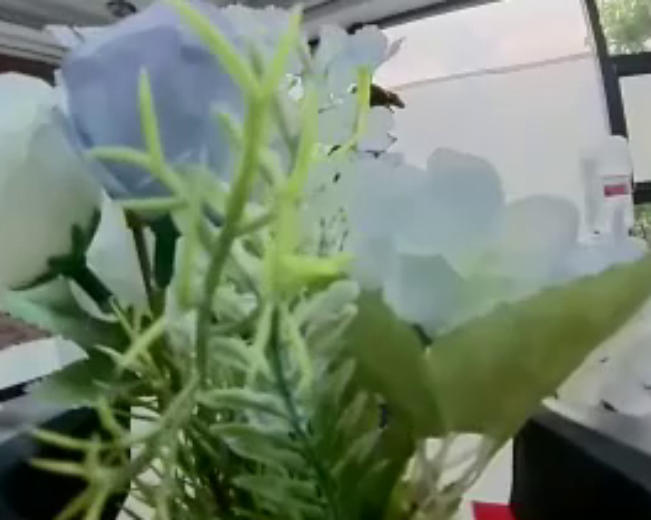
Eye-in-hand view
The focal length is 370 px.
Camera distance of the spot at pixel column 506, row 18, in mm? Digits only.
2195

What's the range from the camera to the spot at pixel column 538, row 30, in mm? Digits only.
2111

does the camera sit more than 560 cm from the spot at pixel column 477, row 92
No

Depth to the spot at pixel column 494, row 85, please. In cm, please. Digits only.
233.9

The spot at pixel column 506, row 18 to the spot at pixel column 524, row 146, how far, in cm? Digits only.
94.8

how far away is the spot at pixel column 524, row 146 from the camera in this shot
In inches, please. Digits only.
91.6

